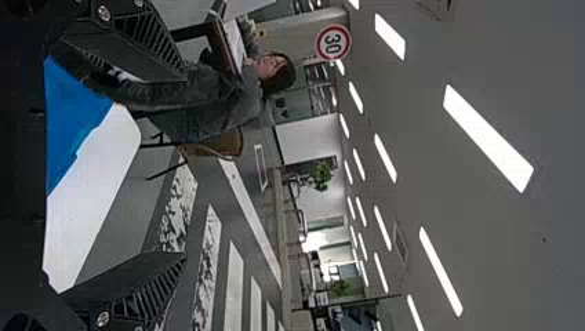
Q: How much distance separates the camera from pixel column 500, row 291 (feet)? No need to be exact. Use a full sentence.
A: The estimated depth of pixel column 500, row 291 from the camera is 9 ft.
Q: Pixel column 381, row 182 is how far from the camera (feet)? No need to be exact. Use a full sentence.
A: Looking through the camera, pixel column 381, row 182 is about 22 ft away.
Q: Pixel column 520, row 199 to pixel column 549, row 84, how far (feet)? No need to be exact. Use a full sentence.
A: The 3D distance between pixel column 520, row 199 and pixel column 549, row 84 comes to 3 ft.
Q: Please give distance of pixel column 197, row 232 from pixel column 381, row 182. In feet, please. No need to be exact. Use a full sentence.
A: The direct distance between pixel column 197, row 232 and pixel column 381, row 182 works out to 15 ft.
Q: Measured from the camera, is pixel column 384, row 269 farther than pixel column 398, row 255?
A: yes
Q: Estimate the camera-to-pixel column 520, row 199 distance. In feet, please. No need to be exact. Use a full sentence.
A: The camera is separated from pixel column 520, row 199 by 7 ft.
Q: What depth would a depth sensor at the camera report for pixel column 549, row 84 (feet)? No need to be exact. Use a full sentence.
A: The distance from the camera to pixel column 549, row 84 is 6 ft.
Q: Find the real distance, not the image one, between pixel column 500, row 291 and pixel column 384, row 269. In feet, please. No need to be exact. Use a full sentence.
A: As the crow flies, pixel column 500, row 291 to pixel column 384, row 269 is 18 ft.
